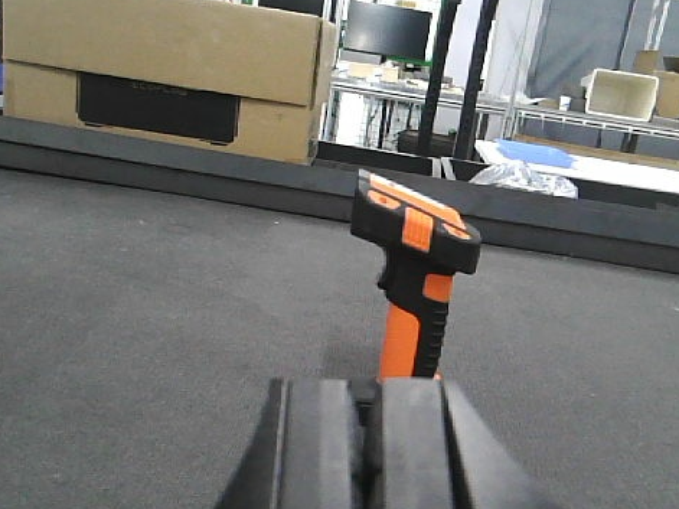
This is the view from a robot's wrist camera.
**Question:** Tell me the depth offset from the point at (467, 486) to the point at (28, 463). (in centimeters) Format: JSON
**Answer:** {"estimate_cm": 36.1}

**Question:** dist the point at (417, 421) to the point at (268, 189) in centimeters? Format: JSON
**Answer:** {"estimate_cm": 102.1}

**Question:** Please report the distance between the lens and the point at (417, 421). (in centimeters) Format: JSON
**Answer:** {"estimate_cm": 9.7}

